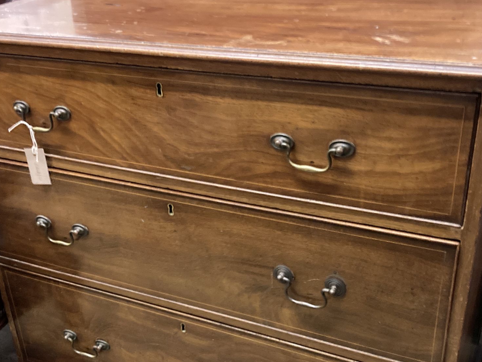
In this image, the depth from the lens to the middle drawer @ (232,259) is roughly 1.52m.
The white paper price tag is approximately 0.03m in width.
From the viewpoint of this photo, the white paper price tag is 1.59m away.
